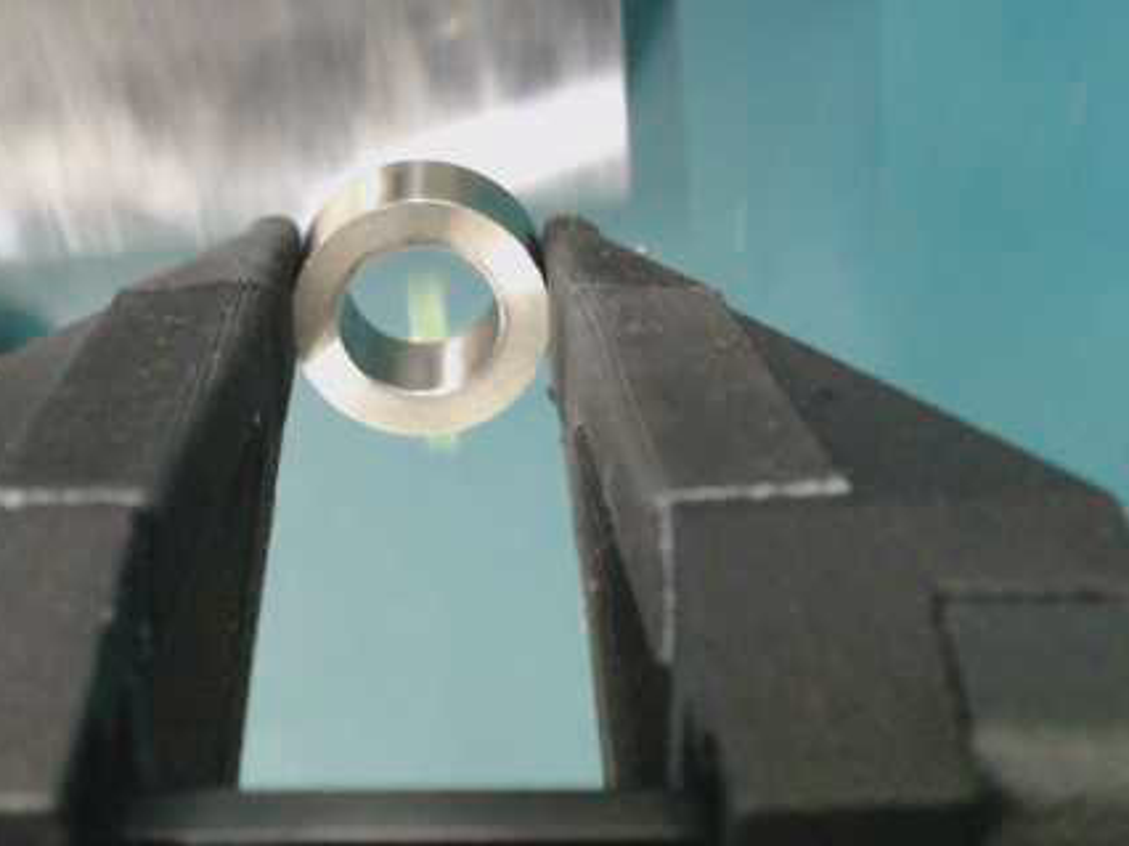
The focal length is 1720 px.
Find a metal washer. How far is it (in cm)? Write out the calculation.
Pixel: (406, 388)
Edge pixels: (421, 163), (421, 436)
Size in the image = 436 - 163 = 273 px
True size ≈ 2.6 cm
Distance = focal length * true size / size in the image = 1720 * 2.6 / 273 = 16.4 cm
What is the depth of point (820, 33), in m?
0.246
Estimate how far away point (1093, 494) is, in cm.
8.9
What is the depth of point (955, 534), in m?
0.085
